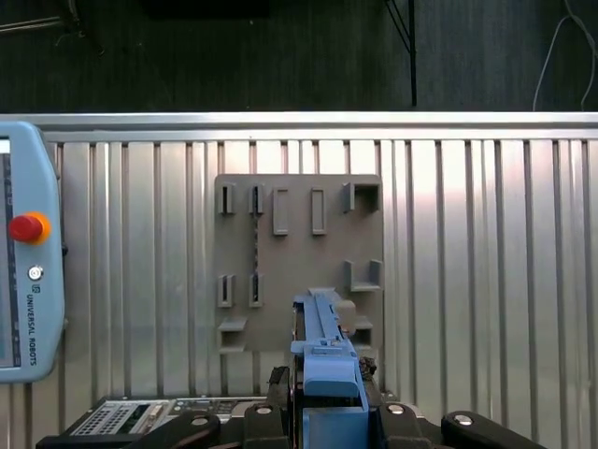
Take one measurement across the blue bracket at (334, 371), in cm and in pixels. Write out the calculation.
Actual span: about 2.1 cm
Endpoints: (303, 375), (359, 368)
Apparent span = sqrt((359 - 303)^2 + (375 - 368)^2) = 56 px
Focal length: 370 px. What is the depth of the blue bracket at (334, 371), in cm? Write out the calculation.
Depth = focal length * actual span / apparent span = 370 * 2.1 / 56 = 13.9 cm
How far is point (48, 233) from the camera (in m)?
0.409
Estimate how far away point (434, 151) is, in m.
0.475
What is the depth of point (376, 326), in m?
0.463
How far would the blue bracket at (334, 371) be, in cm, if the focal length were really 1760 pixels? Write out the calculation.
Depth = focal length * actual span / apparent span = 1760 * 2.1 / 56 = 66.0 cm
